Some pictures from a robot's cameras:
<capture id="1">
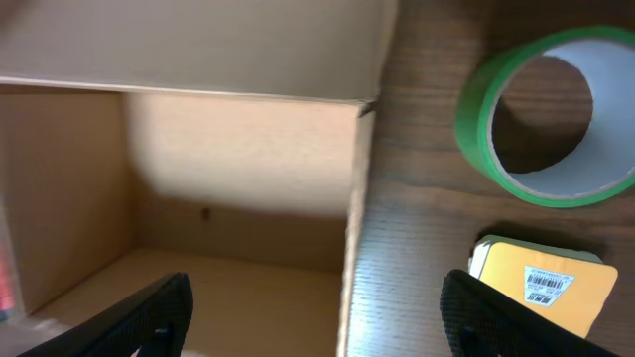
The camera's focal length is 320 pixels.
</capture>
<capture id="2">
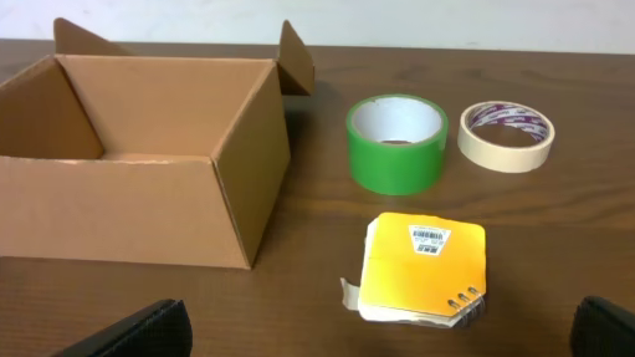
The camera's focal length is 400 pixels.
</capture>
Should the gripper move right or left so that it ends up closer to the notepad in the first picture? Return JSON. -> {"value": "right"}
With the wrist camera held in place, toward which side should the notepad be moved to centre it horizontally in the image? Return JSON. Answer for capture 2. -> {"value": "left"}
